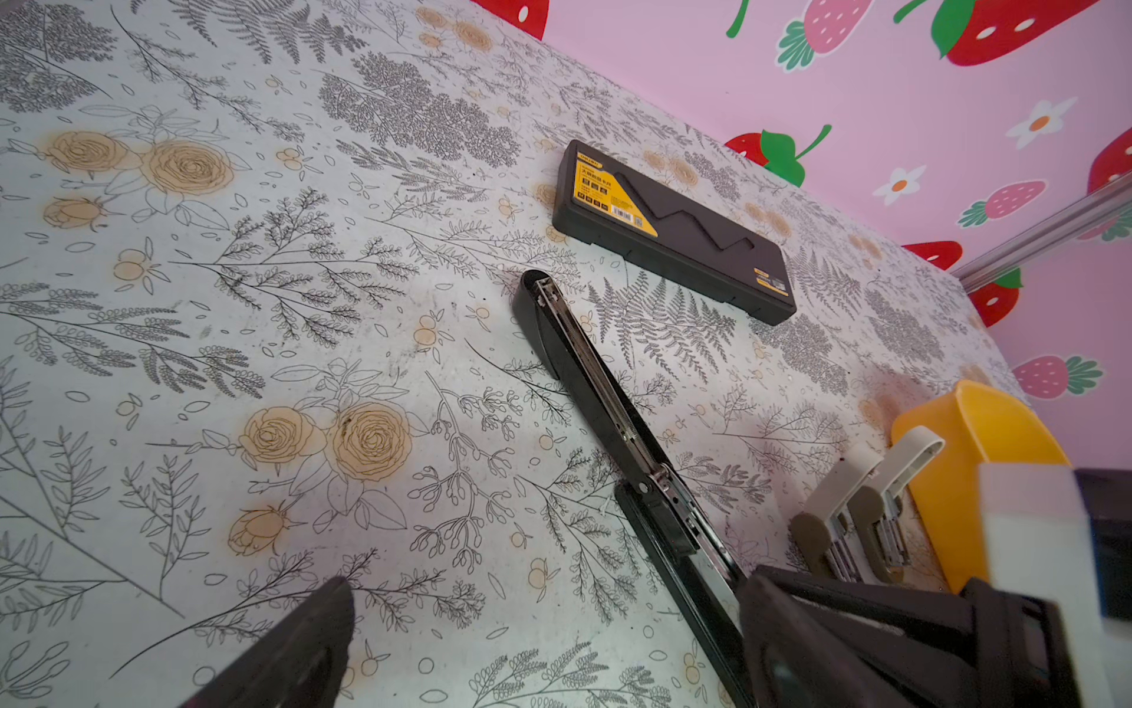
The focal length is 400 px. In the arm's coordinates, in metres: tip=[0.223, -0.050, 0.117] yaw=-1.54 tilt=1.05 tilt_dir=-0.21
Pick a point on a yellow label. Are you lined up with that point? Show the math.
Yellow label: pixel (599, 190)
Spot straight below the gripper: (452, 611)
Offset right in the picture ≈ 0.082 m
Offset up in the picture ≈ 0.286 m
Picture right, in the arm's axes = (cos(yaw), sin(yaw)) = (cos(-1.54), sin(-1.54)) = (0.031, -1.000)
Picture up, in the arm's axes = (-sin(yaw), cos(yaw)) = (1.000, 0.031)
Move = offset right · picture right + offset up · picture up = 0.082 · (0.031, -1.000) + 0.286 · (1.000, 0.031) = (0.289, -0.073) m
New position = tip + move = (0.223, -0.050) + (0.289, -0.073) = (0.512, -0.123) m
Distance to move = √(0.289² + (-0.073)²) = 0.298 m
Lined up (within 0.02 m)? 0.298 ≥ 0.02, so no
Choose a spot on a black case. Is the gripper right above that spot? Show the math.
Black case: pixel (701, 252)
Spot straight below the gripper: (452, 611)
Offset right in the picture ≈ 0.186 m
Offset up in the picture ≈ 0.261 m
Picture right, in the arm's axes = (cos(yaw), sin(yaw)) = (cos(-1.54), sin(-1.54)) = (0.031, -1.000)
Picture up, in the arm's axes = (-sin(yaw), cos(yaw)) = (1.000, 0.031)
Move = offset right · picture right + offset up · picture up = 0.186 · (0.031, -1.000) + 0.261 · (1.000, 0.031) = (0.267, -0.178) m
New position = tip + move = (0.223, -0.050) + (0.267, -0.178) = (0.490, -0.228) m
Distance to move = √(0.267² + (-0.178)²) = 0.321 m
Lined up (within 0.02 m)? 0.321 ≥ 0.02, so no
